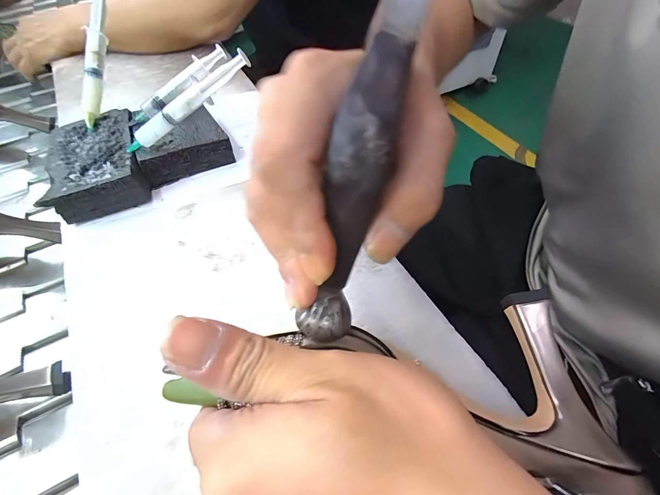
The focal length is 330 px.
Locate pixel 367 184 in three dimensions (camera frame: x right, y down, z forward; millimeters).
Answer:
(14, -23, 117)

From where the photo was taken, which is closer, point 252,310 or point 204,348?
point 204,348

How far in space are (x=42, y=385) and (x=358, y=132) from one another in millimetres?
309

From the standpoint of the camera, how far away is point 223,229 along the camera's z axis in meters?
0.298

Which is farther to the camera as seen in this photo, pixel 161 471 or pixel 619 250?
pixel 619 250

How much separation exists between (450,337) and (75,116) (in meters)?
0.541

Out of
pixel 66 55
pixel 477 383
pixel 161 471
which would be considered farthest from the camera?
pixel 66 55

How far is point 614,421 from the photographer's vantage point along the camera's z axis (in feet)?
0.919

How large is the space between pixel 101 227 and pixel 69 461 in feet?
0.624

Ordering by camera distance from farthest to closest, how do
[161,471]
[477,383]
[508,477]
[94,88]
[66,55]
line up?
[66,55]
[94,88]
[477,383]
[161,471]
[508,477]

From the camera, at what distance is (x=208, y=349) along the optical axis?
10.9cm

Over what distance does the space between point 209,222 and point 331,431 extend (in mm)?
250

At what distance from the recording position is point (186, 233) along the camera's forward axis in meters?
0.295

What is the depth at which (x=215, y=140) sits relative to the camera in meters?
0.327

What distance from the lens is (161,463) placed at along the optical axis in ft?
0.634

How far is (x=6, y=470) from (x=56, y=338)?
0.102 m

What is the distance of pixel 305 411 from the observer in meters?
0.100

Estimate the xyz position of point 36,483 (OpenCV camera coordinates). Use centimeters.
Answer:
(-21.4, 17.2, 23.7)

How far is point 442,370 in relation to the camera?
0.222m

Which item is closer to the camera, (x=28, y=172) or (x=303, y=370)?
(x=303, y=370)

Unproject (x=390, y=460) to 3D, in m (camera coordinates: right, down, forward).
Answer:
(0.017, 0.059, 0.090)

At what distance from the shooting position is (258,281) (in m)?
0.273

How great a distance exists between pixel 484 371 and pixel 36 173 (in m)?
0.598
